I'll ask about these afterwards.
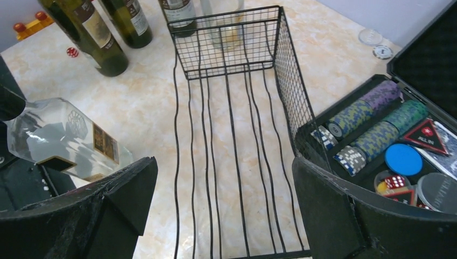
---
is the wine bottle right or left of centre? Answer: Left.
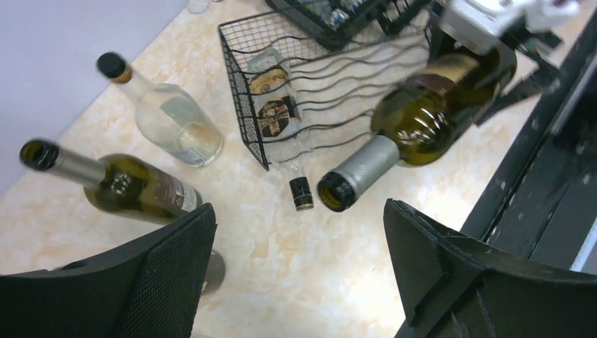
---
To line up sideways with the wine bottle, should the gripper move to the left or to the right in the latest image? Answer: Right.
